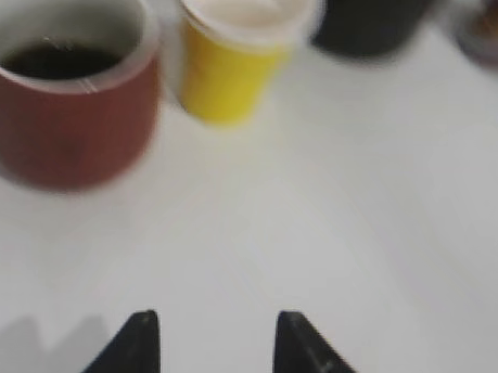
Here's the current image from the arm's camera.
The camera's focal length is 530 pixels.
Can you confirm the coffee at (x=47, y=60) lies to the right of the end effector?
No.
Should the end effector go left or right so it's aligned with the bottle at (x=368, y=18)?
right
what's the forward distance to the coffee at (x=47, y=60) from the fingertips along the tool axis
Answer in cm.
15.2
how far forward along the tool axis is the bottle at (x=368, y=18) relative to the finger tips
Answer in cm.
20.6
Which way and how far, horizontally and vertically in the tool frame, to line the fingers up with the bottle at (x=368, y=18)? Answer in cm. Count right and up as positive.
[8.4, 6.4]
